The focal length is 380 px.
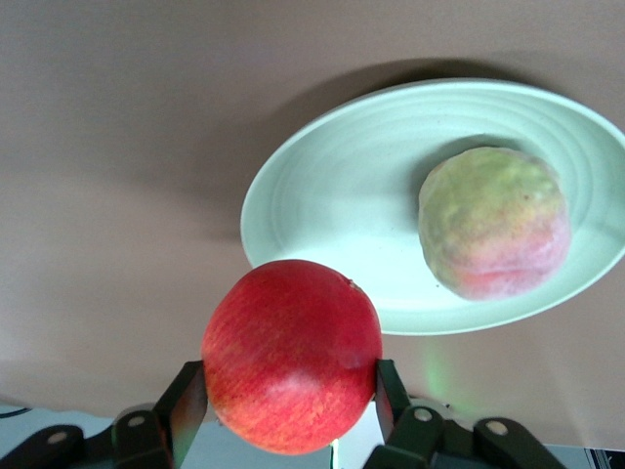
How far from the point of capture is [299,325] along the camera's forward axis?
0.456ft

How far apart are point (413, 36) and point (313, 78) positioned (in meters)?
0.05

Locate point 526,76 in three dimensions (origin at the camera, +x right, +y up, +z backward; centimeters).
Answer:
(9.7, 7.3, -17.1)

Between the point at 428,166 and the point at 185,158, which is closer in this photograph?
the point at 428,166

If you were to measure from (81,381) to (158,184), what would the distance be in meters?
0.54

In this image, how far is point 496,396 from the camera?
0.49 meters

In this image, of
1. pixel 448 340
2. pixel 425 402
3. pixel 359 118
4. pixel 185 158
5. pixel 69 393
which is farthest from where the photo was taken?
pixel 69 393

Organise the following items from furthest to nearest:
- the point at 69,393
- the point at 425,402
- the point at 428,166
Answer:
the point at 69,393 → the point at 425,402 → the point at 428,166

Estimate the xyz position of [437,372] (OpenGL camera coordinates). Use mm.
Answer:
(146, -163, -449)

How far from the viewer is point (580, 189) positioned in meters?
0.20

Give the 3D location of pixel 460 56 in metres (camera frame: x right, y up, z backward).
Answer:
(0.065, 0.080, -0.167)

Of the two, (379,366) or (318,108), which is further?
(318,108)

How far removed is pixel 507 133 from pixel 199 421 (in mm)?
189

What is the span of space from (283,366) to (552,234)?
12.6 cm

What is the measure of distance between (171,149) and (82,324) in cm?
32.1

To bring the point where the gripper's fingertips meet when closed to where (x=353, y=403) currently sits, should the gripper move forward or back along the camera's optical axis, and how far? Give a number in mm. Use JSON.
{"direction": "back", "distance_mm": 23}

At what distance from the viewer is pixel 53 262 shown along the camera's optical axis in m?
0.33

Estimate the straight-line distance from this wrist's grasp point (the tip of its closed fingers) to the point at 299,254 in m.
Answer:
0.12

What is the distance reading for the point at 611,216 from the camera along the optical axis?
0.21 metres

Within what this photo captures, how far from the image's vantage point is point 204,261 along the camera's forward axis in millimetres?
310

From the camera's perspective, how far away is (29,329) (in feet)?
1.50

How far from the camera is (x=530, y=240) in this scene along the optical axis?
0.16 meters

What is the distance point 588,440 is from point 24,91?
829mm

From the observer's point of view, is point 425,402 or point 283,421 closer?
point 283,421

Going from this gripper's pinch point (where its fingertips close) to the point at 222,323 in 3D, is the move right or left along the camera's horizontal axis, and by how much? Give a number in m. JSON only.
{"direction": "left", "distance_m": 0.026}

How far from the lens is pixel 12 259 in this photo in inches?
13.16

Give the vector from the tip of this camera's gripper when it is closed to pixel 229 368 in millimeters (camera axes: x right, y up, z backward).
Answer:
(-20, 11, 25)
